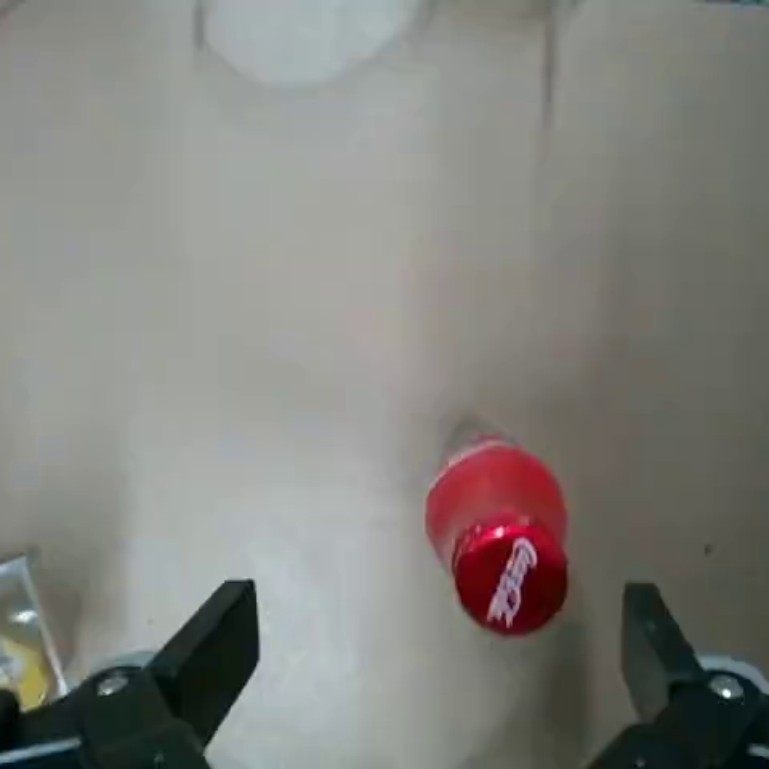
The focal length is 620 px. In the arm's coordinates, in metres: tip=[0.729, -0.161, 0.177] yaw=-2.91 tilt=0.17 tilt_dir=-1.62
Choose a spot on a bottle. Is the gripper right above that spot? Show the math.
Bottle: at (494, 505)
Where the gripper would land: (444, 594)
Error right in the image ≈ 0.013 m
Error up in the image ≈ 0.022 m
Image right, in the arm's axes = (cos(yaw), sin(yaw)) = (cos(-2.91), sin(-2.91)) = (-0.973, -0.230)
Image up, in the arm's axes = (-sin(yaw), cos(yaw)) = (0.230, -0.973)
Move = error right × image right + error up × image up = 0.013 × (-0.973, -0.230) + 0.022 × (0.230, -0.973) = (-0.008, -0.024) m
Target = tip + move = (0.729, -0.161) + (-0.008, -0.024) = (0.721, -0.185) m
Distance to move = √((-0.008)² + (-0.024)²) = 0.025 m
Lined up (within 0.02 m)? 0.025 ≥ 0.02, so no
